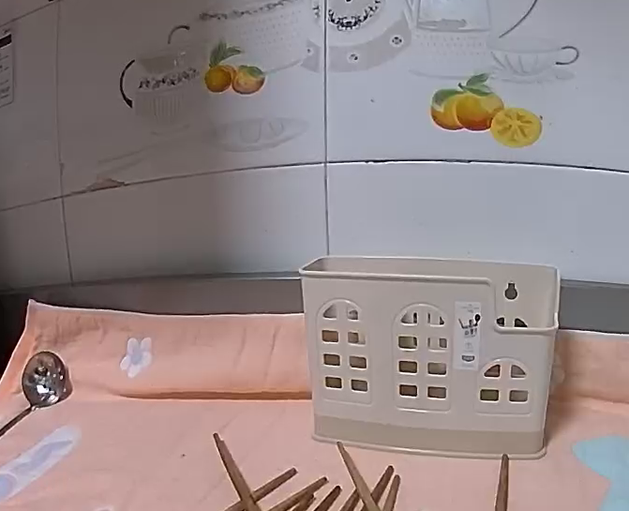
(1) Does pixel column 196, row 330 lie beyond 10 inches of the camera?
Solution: Yes.
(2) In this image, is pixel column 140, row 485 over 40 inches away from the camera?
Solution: No.
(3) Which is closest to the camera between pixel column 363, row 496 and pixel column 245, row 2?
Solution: pixel column 363, row 496
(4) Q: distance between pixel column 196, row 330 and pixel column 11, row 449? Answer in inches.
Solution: 9.0
